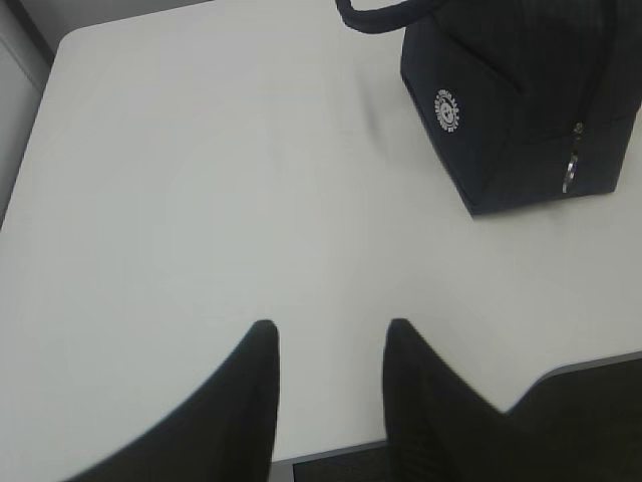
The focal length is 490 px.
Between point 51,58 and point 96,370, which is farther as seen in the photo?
point 51,58

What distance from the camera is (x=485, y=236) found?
0.406 metres

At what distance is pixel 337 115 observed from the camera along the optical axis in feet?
1.697

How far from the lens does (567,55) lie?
0.284m

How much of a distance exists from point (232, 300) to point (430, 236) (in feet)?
0.562

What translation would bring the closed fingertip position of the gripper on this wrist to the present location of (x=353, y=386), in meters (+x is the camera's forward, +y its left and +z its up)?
(0.221, -0.020, -0.075)

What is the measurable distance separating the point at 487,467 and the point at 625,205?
0.420 metres

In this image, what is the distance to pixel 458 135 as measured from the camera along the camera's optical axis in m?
0.391

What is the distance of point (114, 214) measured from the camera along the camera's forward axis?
46.7 centimetres

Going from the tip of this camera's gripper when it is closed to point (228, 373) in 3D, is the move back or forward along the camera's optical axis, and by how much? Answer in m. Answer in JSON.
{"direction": "back", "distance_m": 0.028}

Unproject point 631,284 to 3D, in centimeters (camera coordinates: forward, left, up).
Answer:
(36.6, -22.8, -4.4)

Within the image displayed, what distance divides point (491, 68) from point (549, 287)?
0.551ft

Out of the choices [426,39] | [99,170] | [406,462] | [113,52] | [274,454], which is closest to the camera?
[406,462]

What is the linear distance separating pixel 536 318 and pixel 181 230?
301mm

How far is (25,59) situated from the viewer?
62.9cm

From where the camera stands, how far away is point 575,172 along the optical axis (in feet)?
1.211

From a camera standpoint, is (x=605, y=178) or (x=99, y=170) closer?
(x=605, y=178)

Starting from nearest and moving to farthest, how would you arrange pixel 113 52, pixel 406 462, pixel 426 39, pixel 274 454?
pixel 406 462 < pixel 274 454 < pixel 426 39 < pixel 113 52

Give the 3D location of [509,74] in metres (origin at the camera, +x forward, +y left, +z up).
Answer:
(0.308, -0.116, 0.093)

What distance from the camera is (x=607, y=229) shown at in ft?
1.309

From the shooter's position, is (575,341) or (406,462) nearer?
(406,462)

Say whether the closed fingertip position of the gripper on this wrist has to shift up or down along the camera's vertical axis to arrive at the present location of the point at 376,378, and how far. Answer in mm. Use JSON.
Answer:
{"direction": "down", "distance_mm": 71}

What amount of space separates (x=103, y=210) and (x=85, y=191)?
0.123 feet

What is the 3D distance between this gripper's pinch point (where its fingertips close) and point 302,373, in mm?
241

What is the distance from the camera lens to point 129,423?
0.342 meters

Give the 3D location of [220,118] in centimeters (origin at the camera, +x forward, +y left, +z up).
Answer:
(53.6, 10.9, 11.5)

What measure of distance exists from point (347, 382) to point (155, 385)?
138mm
